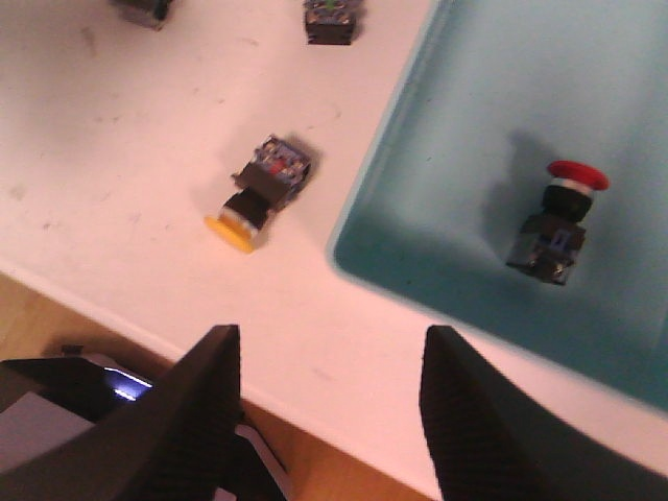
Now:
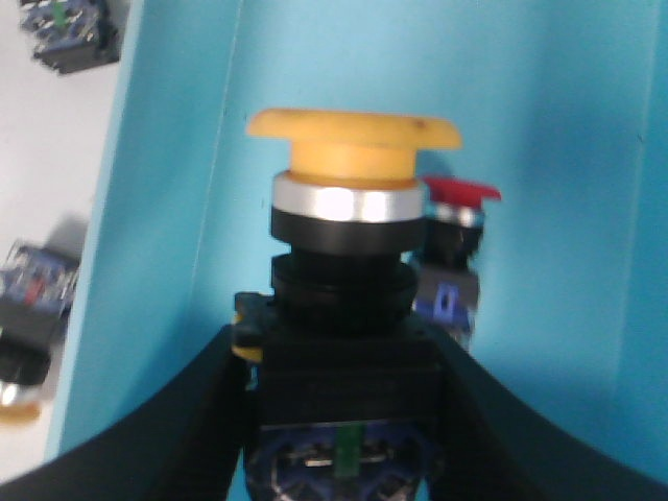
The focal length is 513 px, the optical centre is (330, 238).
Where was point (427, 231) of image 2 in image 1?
[550, 191]
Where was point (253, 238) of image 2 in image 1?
[417, 180]
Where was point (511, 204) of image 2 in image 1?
[603, 203]
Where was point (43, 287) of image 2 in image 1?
[284, 166]
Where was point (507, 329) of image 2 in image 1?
[585, 288]
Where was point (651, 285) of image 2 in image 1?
out of view
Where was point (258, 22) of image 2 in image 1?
[453, 42]
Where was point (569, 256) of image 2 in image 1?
[637, 248]
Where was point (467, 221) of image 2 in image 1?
[585, 194]
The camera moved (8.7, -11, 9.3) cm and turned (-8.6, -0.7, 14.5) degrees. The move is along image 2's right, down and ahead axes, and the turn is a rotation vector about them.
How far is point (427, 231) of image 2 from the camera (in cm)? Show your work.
Match in image 1: (550, 191)
Lens distortion: small
Corrected for the turn = (550, 191) rotated by (8.6, 0.7, -14.5) degrees = (536, 55)
Disparity in y = 55 − 231 = -176 px
Pixels from centre = 55 − 238 = -183 px
Depth = (focal length × move down − pixels from centre × move ahead) / disparity = (513 × (-11) − (-183) × 9.3) / (-176) = (-5643 − (-1701.9)) / (-176) = -3941.1 / (-176) = 22.4 cm
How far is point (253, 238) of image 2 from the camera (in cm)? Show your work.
Match in image 1: (417, 180)
Lens distortion: small
Corrected for the turn = (417, 180) rotated by (8.6, 0.7, -14.5) degrees = (398, 79)
Disparity in y = 79 − 238 = -159 px
Pixels from centre = 79 − 238 = -159 px
Depth = (focal length × move down − pixels from centre × move ahead) / disparity = (513 × (-11) − (-159) × 9.3) / (-159) = (-5643 − (-1478.7)) / (-159) = -4164.3 / (-159) = 26.2 cm
